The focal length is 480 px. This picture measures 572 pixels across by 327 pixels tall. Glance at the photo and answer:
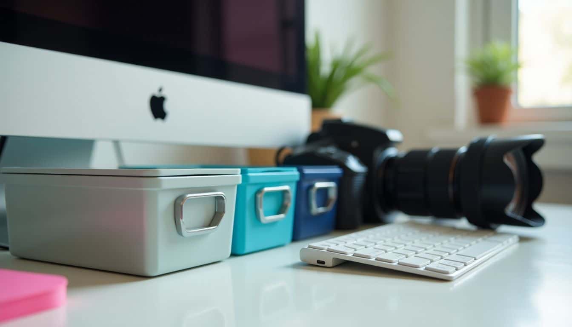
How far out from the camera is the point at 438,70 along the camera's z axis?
1.71 meters

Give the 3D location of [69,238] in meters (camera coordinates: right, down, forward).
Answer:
(-0.21, 0.07, 0.46)

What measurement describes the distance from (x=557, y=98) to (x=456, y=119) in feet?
1.13

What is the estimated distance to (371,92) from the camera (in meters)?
1.72

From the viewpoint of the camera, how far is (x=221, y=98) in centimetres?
75

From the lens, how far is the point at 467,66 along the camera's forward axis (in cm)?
168

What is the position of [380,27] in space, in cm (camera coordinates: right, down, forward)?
(35, -50, 178)

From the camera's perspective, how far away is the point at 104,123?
1.90 feet

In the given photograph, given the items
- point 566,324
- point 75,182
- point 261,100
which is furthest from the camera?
point 261,100

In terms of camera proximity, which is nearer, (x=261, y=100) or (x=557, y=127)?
(x=261, y=100)

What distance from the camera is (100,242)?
44cm

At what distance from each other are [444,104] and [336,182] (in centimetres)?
111

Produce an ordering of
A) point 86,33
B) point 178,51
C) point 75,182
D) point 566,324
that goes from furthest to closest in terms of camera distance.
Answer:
point 178,51 > point 86,33 > point 75,182 > point 566,324

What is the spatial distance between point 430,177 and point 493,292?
0.37m

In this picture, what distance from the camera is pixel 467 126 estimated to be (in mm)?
1747

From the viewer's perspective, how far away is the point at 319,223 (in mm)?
692

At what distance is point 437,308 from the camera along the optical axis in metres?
0.36

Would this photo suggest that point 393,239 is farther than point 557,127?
No

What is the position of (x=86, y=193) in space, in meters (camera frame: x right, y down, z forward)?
(-0.18, 0.03, 0.44)

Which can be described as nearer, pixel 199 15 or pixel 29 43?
pixel 29 43

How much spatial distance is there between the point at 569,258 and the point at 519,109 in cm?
127

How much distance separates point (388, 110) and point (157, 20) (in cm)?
130

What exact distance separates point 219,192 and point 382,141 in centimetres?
43
